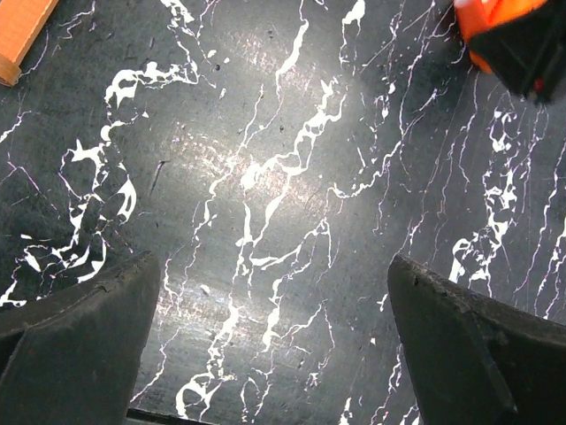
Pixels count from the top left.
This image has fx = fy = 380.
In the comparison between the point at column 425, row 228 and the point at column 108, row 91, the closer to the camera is the point at column 108, row 91.
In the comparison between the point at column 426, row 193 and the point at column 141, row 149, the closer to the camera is the point at column 141, row 149.
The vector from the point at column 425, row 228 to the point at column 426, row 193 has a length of 3.2 cm.
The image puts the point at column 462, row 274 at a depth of 36.7 cm.
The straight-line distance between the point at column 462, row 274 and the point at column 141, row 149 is 30.7 cm.
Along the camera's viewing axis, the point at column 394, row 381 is 34.5 cm out.
